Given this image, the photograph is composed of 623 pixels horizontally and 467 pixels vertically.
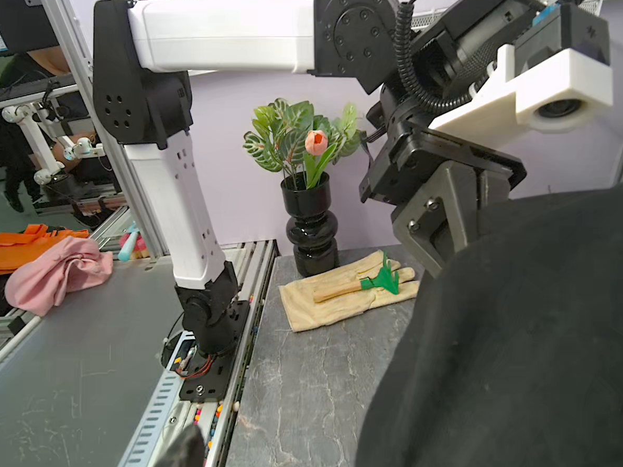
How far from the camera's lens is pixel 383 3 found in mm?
251

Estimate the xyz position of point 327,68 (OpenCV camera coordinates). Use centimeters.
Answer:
(1.1, -11.8, 27.7)

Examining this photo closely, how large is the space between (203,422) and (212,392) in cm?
4.2

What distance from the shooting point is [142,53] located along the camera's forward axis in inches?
12.66

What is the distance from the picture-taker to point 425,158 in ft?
0.708

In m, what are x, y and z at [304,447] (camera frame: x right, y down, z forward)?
(-0.010, 0.249, 0.430)

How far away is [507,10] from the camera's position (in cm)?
23.1

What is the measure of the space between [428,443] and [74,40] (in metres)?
0.818

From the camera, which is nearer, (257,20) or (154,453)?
(257,20)

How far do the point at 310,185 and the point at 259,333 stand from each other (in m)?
0.258

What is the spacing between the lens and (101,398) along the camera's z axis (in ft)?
1.756

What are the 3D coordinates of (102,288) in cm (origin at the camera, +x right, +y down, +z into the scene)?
(-49.2, 12.0, 79.5)

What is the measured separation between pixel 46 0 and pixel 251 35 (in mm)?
574

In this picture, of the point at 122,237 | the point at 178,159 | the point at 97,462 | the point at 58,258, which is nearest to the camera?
the point at 178,159

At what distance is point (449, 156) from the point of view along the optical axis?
0.707ft

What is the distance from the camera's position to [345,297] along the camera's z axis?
64.0cm

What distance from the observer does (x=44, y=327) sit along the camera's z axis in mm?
704

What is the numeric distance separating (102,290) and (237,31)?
0.713m

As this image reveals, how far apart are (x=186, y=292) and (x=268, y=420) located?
0.199 meters

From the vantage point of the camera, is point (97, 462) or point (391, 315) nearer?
point (97, 462)

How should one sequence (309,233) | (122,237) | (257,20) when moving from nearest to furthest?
(257,20), (309,233), (122,237)

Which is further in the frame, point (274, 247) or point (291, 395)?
point (274, 247)

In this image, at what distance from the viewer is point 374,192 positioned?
0.774 ft
